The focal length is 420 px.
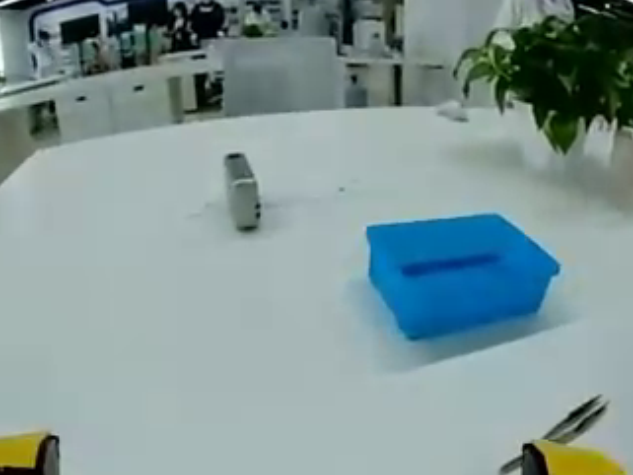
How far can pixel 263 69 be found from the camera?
1543 millimetres

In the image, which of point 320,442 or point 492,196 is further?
point 492,196

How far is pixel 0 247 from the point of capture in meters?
0.487

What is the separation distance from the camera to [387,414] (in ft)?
0.930

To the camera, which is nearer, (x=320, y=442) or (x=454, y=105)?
(x=320, y=442)

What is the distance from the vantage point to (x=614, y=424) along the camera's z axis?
0.248 meters

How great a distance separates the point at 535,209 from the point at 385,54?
2.974 meters

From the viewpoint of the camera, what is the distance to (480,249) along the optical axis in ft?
1.507

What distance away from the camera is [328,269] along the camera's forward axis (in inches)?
17.74

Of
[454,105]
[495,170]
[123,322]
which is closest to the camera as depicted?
[123,322]

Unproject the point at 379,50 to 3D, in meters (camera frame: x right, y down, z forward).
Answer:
(0.536, -1.550, 3.192)

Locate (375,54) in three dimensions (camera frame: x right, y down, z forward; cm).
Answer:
(48.3, -145.9, 308.2)

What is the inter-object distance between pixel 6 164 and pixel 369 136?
3111 millimetres

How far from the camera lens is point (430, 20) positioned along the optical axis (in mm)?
2930

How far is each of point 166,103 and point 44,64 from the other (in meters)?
3.425

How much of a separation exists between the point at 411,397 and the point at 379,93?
147.12 inches

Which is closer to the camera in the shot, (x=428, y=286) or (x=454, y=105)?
(x=428, y=286)

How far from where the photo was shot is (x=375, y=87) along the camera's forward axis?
3.685m

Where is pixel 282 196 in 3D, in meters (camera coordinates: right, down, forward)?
(-0.049, -0.061, 0.617)

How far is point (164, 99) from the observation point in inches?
92.61

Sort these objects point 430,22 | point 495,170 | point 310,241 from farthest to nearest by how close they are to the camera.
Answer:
1. point 430,22
2. point 495,170
3. point 310,241

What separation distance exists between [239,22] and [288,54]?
3815 mm

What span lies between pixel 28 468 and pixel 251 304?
328 millimetres
